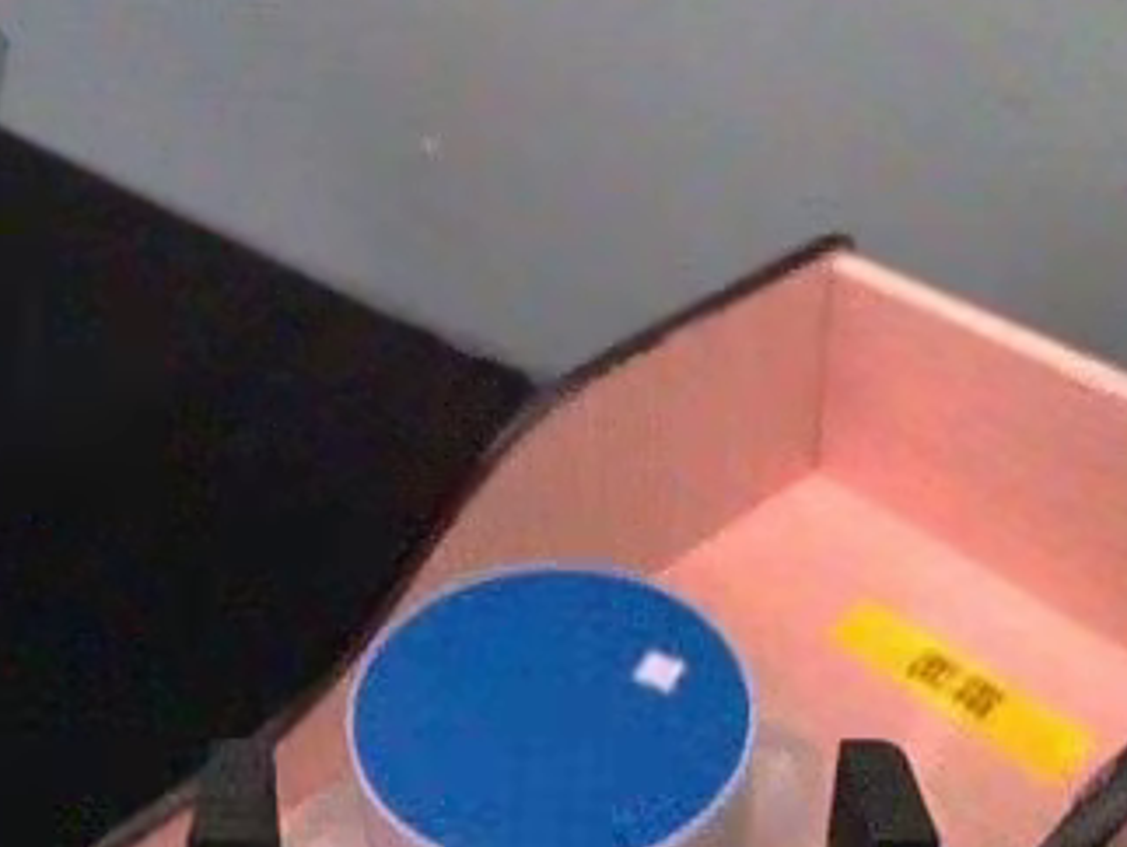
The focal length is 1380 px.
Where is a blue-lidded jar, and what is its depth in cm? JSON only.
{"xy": [554, 771], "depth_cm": 14.9}
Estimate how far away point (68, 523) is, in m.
0.441
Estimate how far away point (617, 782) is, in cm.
14.8
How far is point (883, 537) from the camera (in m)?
0.283
